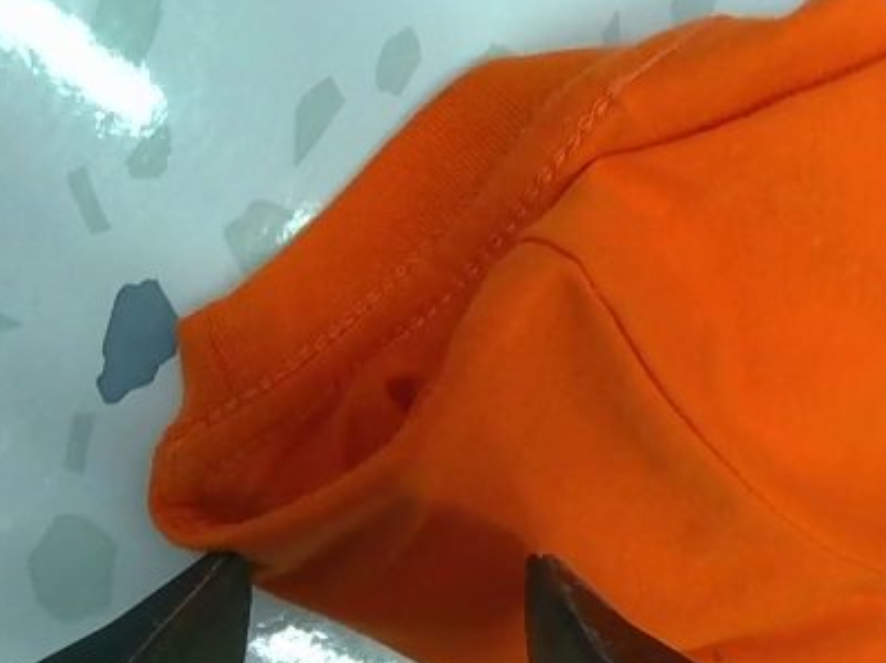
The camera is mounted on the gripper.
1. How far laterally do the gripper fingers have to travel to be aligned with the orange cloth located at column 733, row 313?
Estimate: 0.063m right.
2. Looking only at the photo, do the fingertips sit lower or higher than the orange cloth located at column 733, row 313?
In the photo, the fingertips appear lower than the orange cloth located at column 733, row 313.
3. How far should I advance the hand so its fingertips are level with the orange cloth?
Estimated 0.039m.
